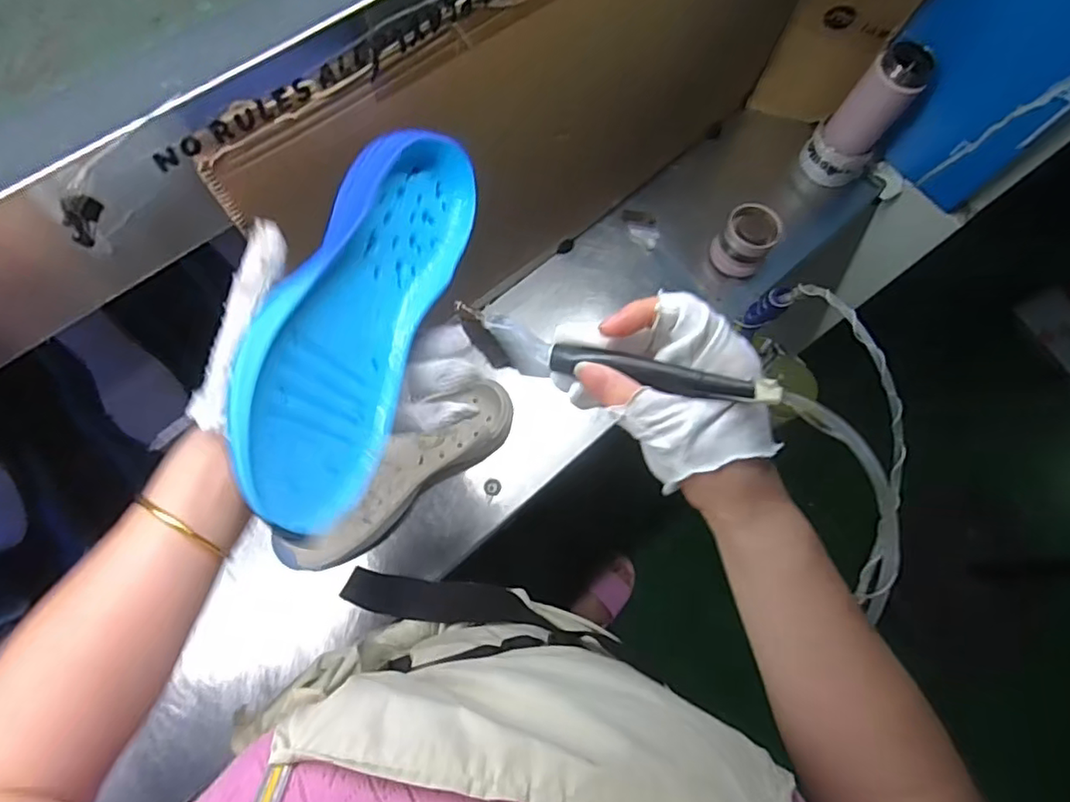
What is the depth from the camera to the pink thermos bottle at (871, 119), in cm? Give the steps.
Opposite edges: (919, 44), (814, 183)
Actual size across the view ≈ 22.1 cm
Apparent size = sqrt((919 - 814)^2 + (183 - 44)^2) = 174 px
Focal length ≈ 600 px
Distance from the camera = focal length * actual size / apparent size = 600 * 22.1 / 174 = 76.2 cm
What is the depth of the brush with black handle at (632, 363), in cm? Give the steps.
Opposite edges: (461, 321), (780, 402)
Actual size across the view ≈ 16.7 cm
Apparent size = sqrt((780 - 461)^2 + (402 - 321)^2) = 329 px
Distance from the camera = focal length * actual size / apparent size = 600 * 16.7 / 329 = 30.5 cm
